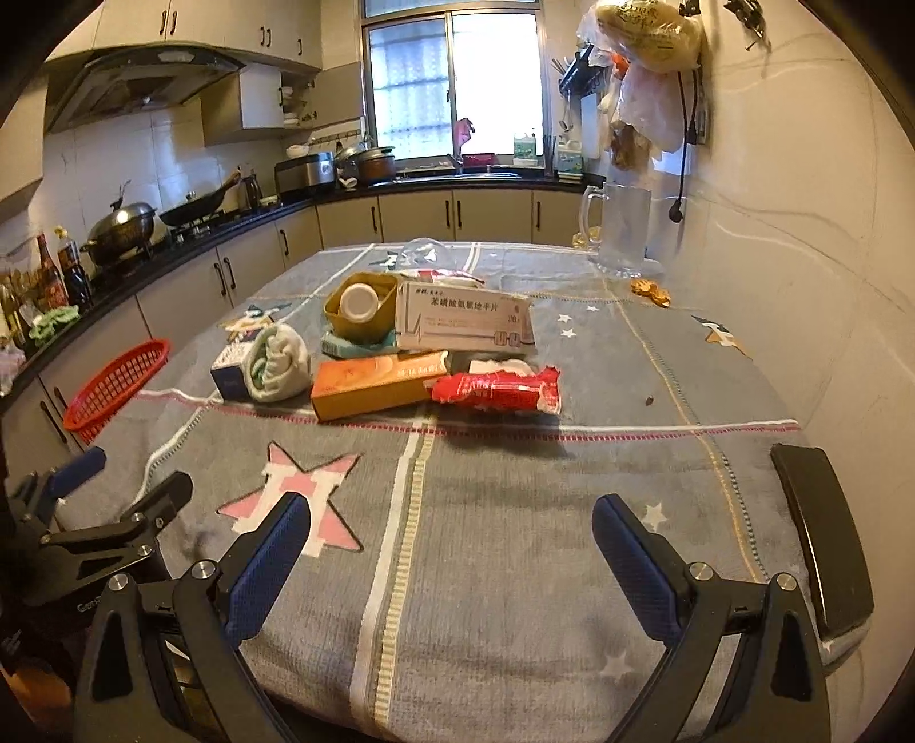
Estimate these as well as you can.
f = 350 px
How long do you think the orange cardboard box at pixel x=375, y=384 is (cm)?
10.3 cm
If I'm looking through this camera, how far away is the orange cardboard box at pixel x=375, y=384 (cm)?
24.1 cm
